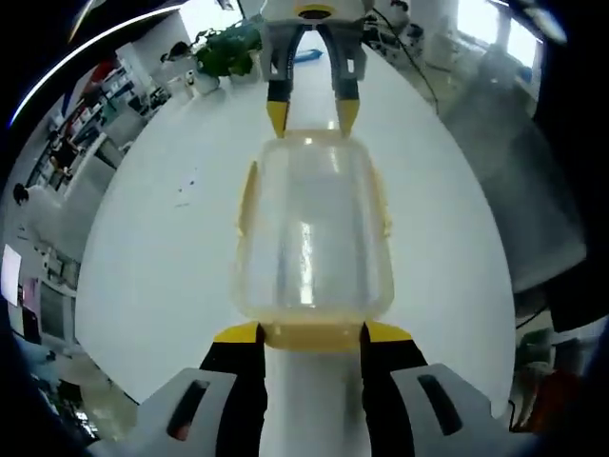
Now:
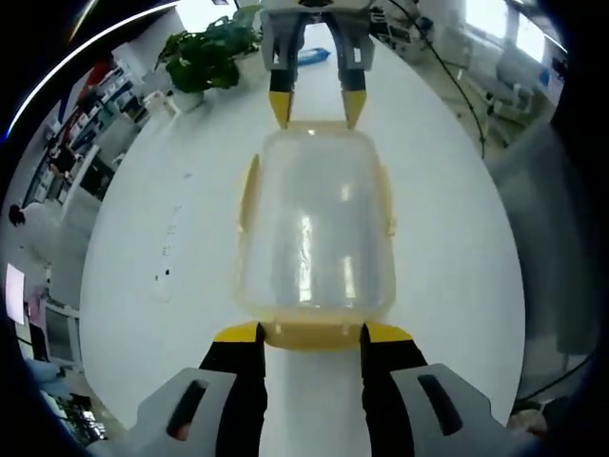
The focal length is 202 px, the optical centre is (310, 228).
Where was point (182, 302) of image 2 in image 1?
[200, 202]
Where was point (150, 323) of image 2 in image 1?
[164, 230]
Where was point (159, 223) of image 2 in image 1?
[184, 160]
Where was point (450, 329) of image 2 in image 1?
[416, 200]
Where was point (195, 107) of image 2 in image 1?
[212, 91]
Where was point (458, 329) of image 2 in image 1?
[423, 202]
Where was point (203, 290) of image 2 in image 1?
[221, 189]
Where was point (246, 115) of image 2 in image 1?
[258, 93]
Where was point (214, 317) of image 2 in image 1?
[229, 204]
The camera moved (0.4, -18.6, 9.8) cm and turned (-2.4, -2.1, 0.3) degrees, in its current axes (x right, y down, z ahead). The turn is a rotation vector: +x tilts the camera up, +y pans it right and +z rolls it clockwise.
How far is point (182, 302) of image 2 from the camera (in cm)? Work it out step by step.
Match in image 1: (200, 202)
Lens distortion: too large to triangulate
Estimated depth ≈ 26.6 cm
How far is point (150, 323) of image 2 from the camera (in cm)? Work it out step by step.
Match in image 1: (164, 230)
Lens distortion: too large to triangulate
Estimated depth ≈ 25.9 cm
